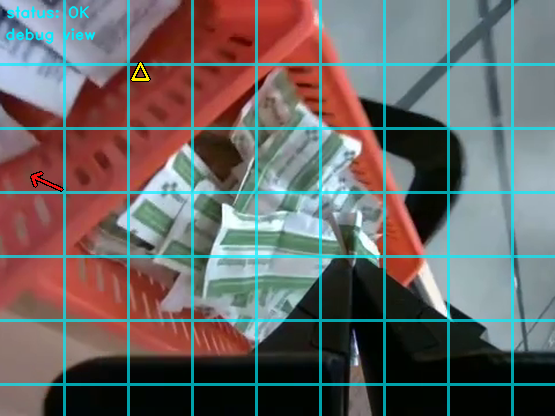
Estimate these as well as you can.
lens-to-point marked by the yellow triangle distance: 5.0 inches
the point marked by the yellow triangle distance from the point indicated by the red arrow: 1.8 inches
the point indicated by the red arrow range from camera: 4.5 inches
